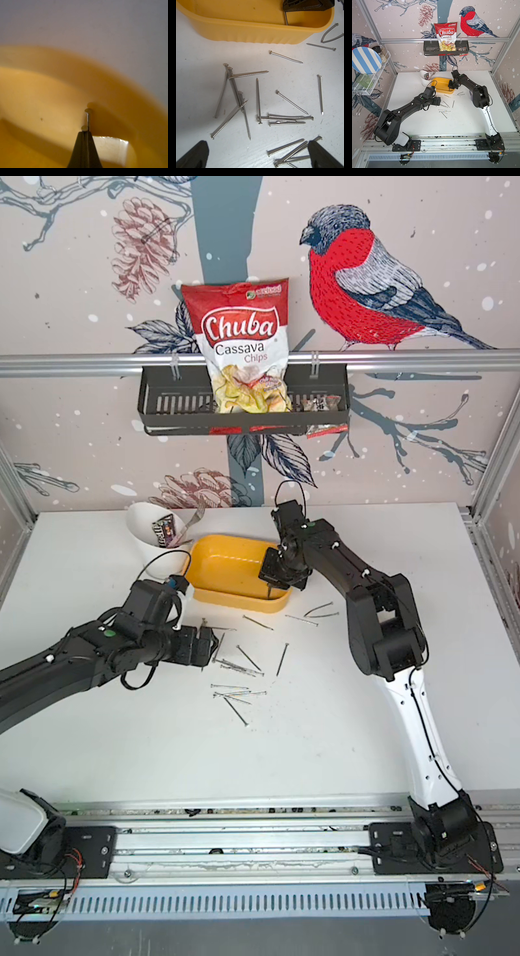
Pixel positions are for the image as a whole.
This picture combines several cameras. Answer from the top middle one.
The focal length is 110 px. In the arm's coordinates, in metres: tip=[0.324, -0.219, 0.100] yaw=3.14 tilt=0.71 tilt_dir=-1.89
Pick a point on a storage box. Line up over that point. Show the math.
Storage box: at (257, 33)
Spot straight below the gripper: (245, 127)
Gap right in the picture ~ 0.010 m
Gap up in the picture ~ 0.135 m
Picture right, in the arm's axes = (cos(yaw), sin(yaw)) = (cos(3.14), sin(3.14)) = (-1.000, 0.002)
Picture up, in the arm's axes = (-sin(yaw), cos(yaw)) = (-0.002, -1.000)
Move = gap right * picture right + gap up * picture up = 0.010 * (-1.000, 0.002) + 0.135 * (-0.002, -1.000) = (-0.010, -0.135) m
Target = tip + move = (0.324, -0.219) + (-0.010, -0.135) = (0.314, -0.354) m
Length of the move = sqrt((-0.010)**2 + (-0.135)**2) = 0.135 m
Already lined up (within 0.02 m)? 0.135 >= 0.02, so no
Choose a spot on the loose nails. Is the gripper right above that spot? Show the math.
Loose nails: at (287, 119)
Spot straight below the gripper: (245, 127)
Gap right in the picture ~ 0.074 m
Gap up in the picture ~ 0.011 m
Picture right, in the arm's axes = (cos(yaw), sin(yaw)) = (cos(3.14), sin(3.14)) = (-1.000, 0.002)
Picture up, in the arm's axes = (-sin(yaw), cos(yaw)) = (-0.002, -1.000)
Move = gap right * picture right + gap up * picture up = 0.074 * (-1.000, 0.002) + 0.011 * (-0.002, -1.000) = (-0.074, -0.011) m
Target = tip + move = (0.324, -0.219) + (-0.074, -0.011) = (0.250, -0.230) m
Length of the move = sqrt((-0.074)**2 + (-0.011)**2) = 0.075 m
Lined up (within 0.02 m)? 0.075 >= 0.02, so no
